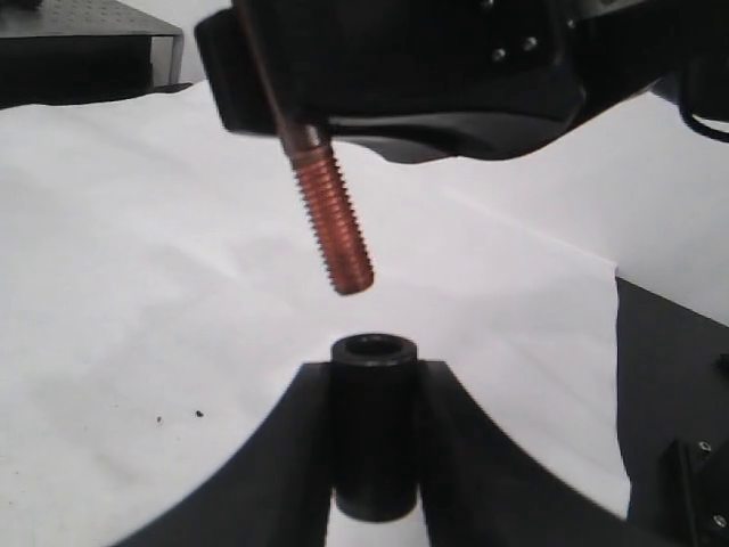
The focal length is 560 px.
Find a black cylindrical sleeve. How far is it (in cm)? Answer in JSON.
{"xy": [374, 439], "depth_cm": 10.7}
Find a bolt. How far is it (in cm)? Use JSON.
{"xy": [333, 223], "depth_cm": 10.1}
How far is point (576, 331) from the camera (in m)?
0.515
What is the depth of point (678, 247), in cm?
63.0
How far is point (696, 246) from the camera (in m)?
0.621
